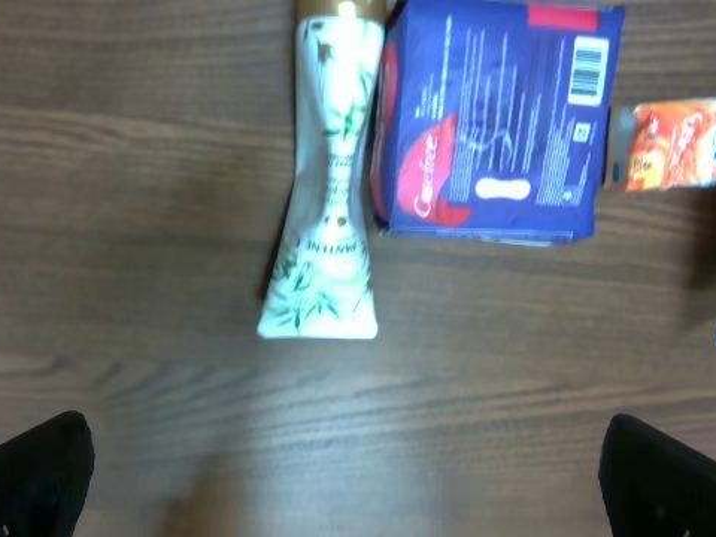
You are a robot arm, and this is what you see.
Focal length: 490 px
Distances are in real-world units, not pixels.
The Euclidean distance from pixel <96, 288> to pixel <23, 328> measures 58 millimetres.
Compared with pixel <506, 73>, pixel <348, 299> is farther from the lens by 55 millimetres.
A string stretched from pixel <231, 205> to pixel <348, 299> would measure 95 millimetres.
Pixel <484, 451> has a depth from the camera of 367 millimetres.
